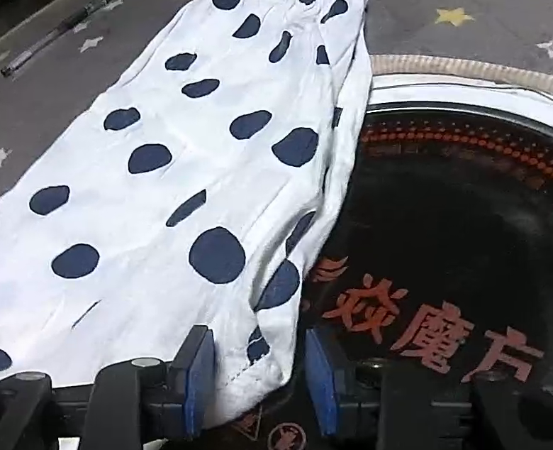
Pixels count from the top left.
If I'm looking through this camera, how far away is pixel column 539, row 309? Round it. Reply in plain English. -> Depth: 6 inches.
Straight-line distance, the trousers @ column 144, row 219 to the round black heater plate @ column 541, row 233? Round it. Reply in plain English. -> About 6 inches, straight-line.
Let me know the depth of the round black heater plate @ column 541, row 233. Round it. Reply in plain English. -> Maybe 7 inches.
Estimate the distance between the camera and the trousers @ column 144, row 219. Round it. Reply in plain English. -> I'd say 9 inches.
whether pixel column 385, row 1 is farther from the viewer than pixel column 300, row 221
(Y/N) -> Y.
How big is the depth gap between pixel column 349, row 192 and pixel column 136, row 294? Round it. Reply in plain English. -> Just about 2 inches.
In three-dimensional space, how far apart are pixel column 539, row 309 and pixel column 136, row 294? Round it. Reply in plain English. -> 5 inches
